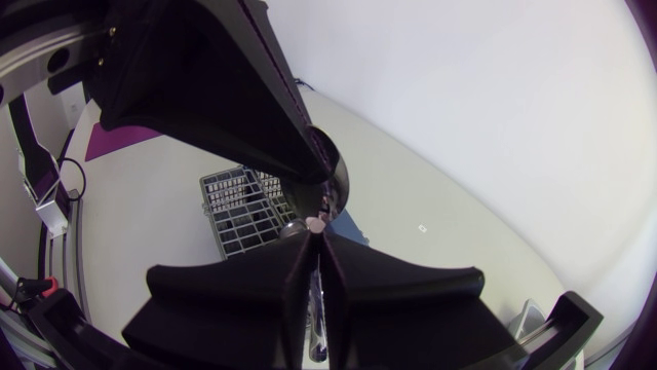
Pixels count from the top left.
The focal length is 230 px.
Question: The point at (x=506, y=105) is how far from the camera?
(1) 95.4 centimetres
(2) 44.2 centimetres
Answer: (2)

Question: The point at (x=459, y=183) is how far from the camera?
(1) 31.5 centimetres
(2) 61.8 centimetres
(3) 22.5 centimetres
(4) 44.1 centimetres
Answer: (2)

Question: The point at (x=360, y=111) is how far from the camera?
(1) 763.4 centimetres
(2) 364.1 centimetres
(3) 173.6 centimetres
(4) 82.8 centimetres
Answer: (4)

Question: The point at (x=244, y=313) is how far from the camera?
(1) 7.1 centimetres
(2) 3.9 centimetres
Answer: (2)

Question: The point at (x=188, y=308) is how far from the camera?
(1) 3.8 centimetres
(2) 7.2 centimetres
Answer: (1)

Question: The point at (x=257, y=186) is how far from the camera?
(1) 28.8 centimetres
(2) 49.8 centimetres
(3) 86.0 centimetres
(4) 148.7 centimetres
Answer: (1)

